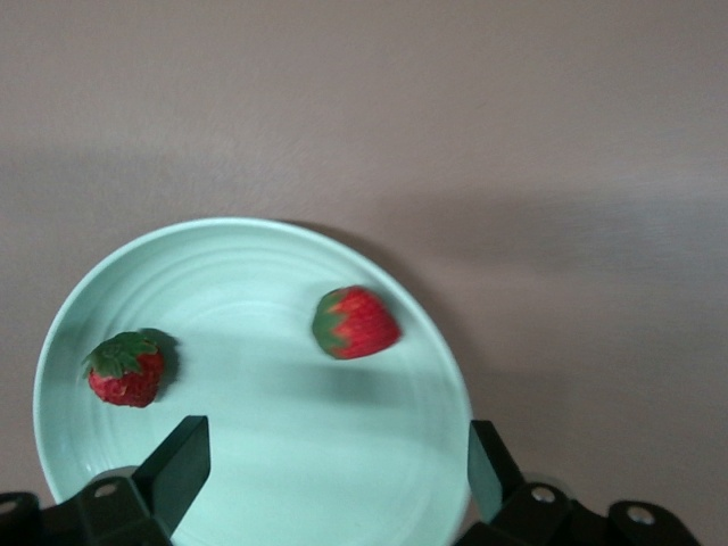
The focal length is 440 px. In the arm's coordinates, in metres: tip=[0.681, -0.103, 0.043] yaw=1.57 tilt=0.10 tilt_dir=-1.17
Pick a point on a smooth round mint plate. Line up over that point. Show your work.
Smooth round mint plate: at (337, 452)
Going straight down, the gripper lands at: (353, 399)
Error right in the picture ~ -0.008 m
Error up in the picture ~ -0.026 m
Picture right, in the arm's axes = (cos(yaw), sin(yaw)) = (cos(1.57), sin(1.57)) = (0.001, 1.000)
Picture up, in the arm's axes = (-sin(yaw), cos(yaw)) = (-1.000, 0.001)
Move = error right * picture right + error up * picture up = -0.008 * (0.001, 1.000) + (-0.026) * (-1.000, 0.001) = (0.026, -0.008) m
Goal = tip + move = (0.681, -0.103) + (0.026, -0.008) = (0.707, -0.111) m
Distance to move = sqrt(0.026**2 + (-0.008)**2) = 0.027 m
Lined up already (within 0.02 m)? 0.027 >= 0.02, so no
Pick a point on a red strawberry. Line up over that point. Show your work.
Red strawberry: at (355, 327)
Going straight down, the gripper lands at: (353, 399)
Error right in the picture ~ 0.005 m
Error up in the picture ~ 0.041 m
Picture right, in the arm's axes = (cos(yaw), sin(yaw)) = (cos(1.57), sin(1.57)) = (0.001, 1.000)
Picture up, in the arm's axes = (-sin(yaw), cos(yaw)) = (-1.000, 0.001)
Move = error right * picture right + error up * picture up = 0.005 * (0.001, 1.000) + 0.041 * (-1.000, 0.001) = (-0.041, 0.005) m
Goal = tip + move = (0.681, -0.103) + (-0.041, 0.005) = (0.640, -0.098) m
Distance to move = sqrt((-0.041)**2 + 0.005**2) = 0.041 m
Lined up already (within 0.02 m)? 0.041 >= 0.02, so no
